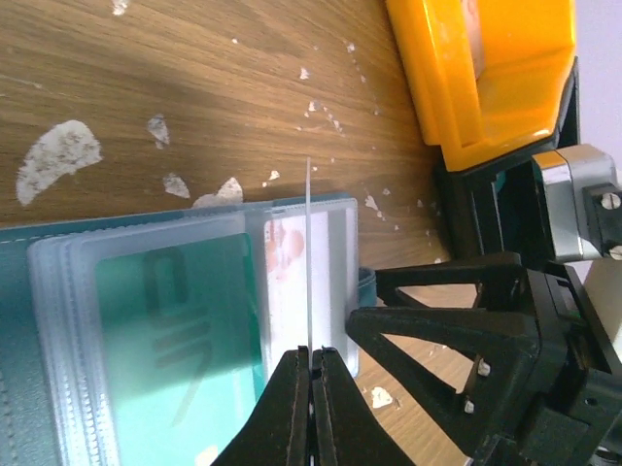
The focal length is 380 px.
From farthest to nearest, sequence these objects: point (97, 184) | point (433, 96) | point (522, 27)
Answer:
point (522, 27) > point (433, 96) > point (97, 184)

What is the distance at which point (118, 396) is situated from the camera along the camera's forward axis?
4.19 inches

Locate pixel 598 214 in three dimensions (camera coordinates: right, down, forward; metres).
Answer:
(0.109, -0.009, 0.143)

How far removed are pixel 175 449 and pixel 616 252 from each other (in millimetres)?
171

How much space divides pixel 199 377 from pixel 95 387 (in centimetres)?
3.2

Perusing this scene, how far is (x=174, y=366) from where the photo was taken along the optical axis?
0.119 m

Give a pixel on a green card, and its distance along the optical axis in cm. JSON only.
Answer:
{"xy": [176, 331], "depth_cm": 11.9}

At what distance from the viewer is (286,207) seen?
158 mm

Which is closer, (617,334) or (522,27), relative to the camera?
(617,334)

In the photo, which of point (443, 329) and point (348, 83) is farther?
point (348, 83)

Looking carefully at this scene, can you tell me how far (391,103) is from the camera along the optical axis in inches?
9.46

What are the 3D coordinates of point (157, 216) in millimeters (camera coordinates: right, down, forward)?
(-50, -7, 125)

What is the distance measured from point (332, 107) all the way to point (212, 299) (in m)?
0.119

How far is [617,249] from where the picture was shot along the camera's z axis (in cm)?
14.1

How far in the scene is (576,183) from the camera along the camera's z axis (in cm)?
14.6

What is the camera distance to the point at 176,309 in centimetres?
11.9

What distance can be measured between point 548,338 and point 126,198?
154 millimetres

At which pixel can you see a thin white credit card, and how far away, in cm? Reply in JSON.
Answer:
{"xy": [309, 244], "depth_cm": 16.6}

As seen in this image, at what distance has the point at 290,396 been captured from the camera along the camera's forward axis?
0.069 m
